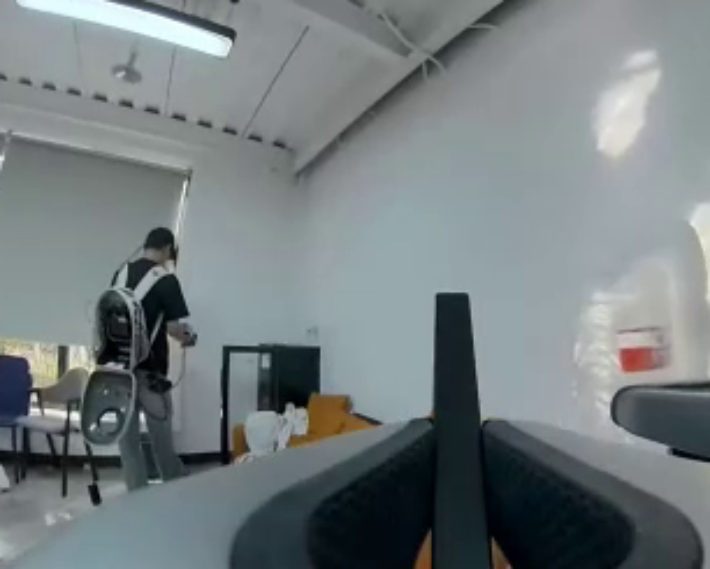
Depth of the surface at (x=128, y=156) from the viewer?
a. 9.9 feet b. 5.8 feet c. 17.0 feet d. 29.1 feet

a

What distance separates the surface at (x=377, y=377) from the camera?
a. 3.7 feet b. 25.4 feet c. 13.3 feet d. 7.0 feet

d

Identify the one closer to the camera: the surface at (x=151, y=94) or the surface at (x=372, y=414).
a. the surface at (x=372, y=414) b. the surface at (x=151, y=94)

a

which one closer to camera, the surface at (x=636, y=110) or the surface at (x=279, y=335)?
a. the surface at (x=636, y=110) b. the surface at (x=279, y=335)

a

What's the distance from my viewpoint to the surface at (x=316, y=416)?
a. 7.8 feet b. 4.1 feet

a

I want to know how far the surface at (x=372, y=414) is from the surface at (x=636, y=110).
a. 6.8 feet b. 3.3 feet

a

